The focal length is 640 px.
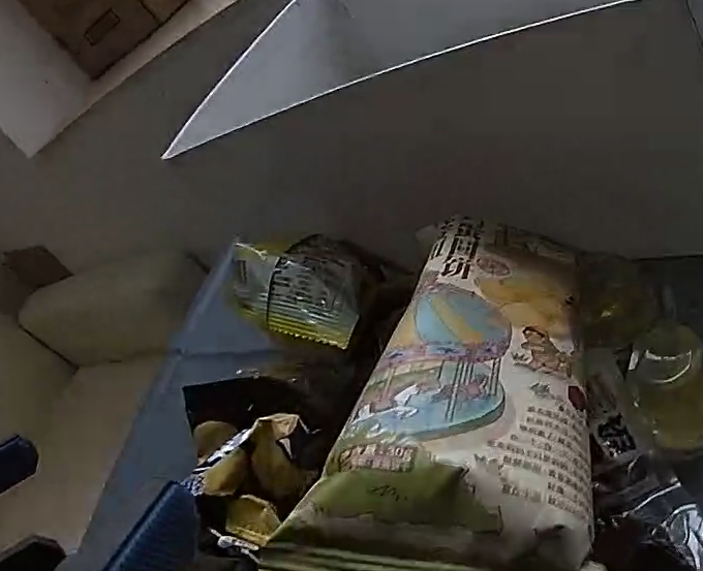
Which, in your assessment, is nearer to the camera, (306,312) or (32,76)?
(306,312)

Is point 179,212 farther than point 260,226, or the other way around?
point 179,212

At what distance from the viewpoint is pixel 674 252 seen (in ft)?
0.786

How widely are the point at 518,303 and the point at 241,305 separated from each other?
16.0cm

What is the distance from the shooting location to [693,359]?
0.199m

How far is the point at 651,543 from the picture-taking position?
16.2cm

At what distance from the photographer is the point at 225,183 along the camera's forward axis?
0.339 m

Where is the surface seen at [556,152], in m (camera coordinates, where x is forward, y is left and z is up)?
(0.225, -0.075, 0.050)

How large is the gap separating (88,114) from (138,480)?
0.564m

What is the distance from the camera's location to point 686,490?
0.180m

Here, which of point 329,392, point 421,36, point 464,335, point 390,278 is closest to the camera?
point 464,335

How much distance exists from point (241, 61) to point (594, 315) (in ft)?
0.927

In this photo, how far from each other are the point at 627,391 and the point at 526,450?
0.081 m

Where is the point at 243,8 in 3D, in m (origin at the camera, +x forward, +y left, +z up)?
(0.560, 0.110, 0.261)

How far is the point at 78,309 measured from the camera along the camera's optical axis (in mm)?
1105

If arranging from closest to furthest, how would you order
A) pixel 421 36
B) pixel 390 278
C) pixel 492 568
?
pixel 492 568 < pixel 390 278 < pixel 421 36

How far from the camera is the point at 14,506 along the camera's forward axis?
1.107 meters

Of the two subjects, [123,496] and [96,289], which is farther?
[96,289]

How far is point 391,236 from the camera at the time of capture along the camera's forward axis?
31.7cm

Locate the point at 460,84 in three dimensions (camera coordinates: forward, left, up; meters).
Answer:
(0.218, -0.038, 0.073)

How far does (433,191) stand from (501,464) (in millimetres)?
163

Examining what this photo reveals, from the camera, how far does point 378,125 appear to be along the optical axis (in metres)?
0.254

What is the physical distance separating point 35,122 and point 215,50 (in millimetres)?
496
